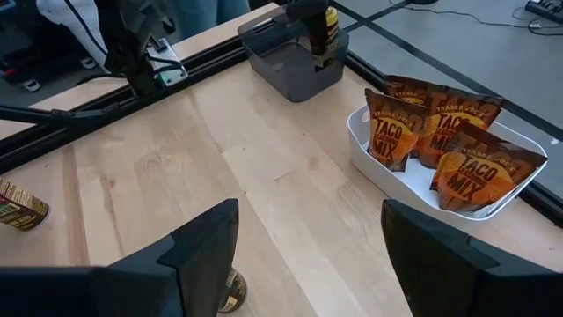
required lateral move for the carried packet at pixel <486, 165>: right
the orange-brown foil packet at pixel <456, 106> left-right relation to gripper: right
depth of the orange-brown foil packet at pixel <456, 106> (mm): 330
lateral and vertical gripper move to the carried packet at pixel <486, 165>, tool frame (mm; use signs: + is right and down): (206, 56)
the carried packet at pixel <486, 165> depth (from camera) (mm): 300
